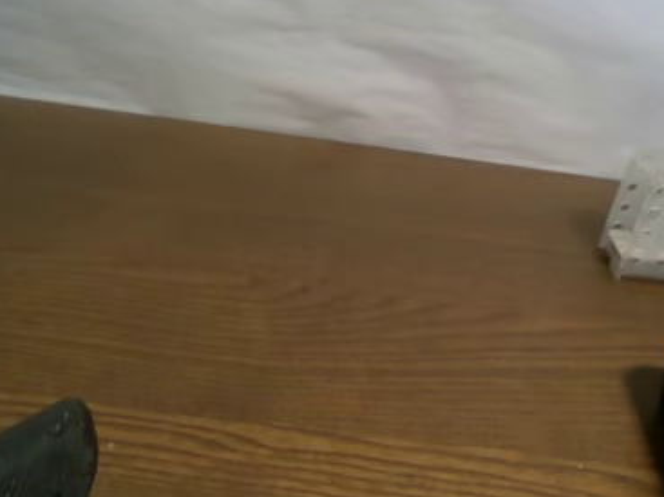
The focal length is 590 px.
Quick one: depth of the spot at [322, 342]?
(A) 14.6 in
(B) 31.1 in
Answer:
A
Estimate how far from the lens the spot at [531, 268] is.
(A) 18.1 in
(B) 37.6 in
(C) 77.9 in
(D) 161.8 in
Answer:
A
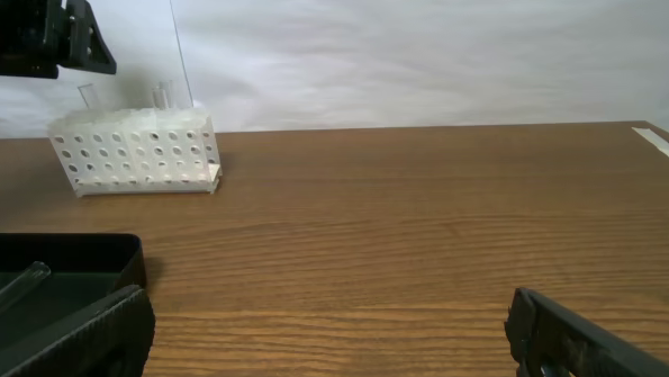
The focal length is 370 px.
Quick one: depth of the spot at [534, 122]?
(A) 40.5 in
(B) 66.6 in
(C) 24.7 in
Answer:
C
Estimate how far from the lens the spot at [317, 341] is.
(A) 7.6 in
(B) 5.3 in
(C) 10.9 in
(D) 3.7 in
Answer:
C
